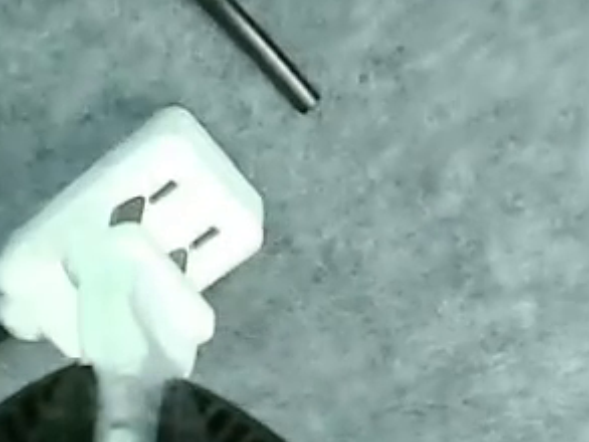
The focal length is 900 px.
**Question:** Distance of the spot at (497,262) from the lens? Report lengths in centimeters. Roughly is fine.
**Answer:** ~19 cm

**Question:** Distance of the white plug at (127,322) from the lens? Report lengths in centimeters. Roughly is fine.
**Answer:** ~14 cm

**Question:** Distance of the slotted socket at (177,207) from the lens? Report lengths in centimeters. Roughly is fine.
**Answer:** ~16 cm

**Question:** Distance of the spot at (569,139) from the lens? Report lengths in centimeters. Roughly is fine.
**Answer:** ~18 cm

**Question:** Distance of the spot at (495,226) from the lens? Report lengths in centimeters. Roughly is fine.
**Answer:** ~19 cm

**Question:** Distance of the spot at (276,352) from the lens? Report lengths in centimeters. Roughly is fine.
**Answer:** ~20 cm

